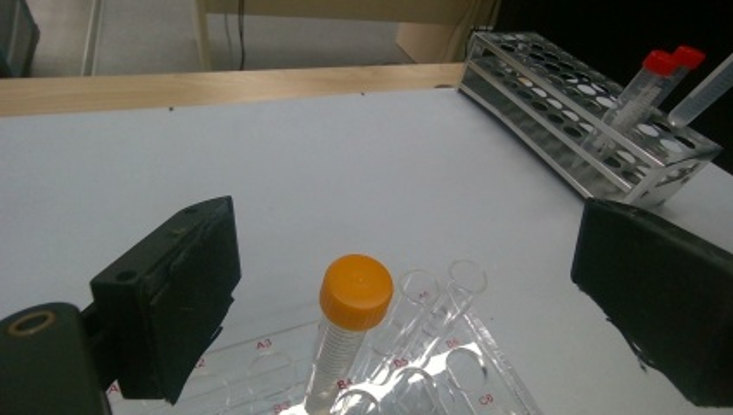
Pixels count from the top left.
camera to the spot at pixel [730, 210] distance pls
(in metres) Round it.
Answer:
0.40 m.
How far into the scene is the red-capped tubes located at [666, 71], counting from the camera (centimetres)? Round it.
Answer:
29 cm.
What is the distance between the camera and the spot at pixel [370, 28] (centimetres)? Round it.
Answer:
245 cm.
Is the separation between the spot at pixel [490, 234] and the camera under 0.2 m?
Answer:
No.
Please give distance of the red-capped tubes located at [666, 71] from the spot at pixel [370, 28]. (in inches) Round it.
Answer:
95 in.
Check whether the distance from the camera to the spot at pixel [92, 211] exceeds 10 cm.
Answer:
Yes.
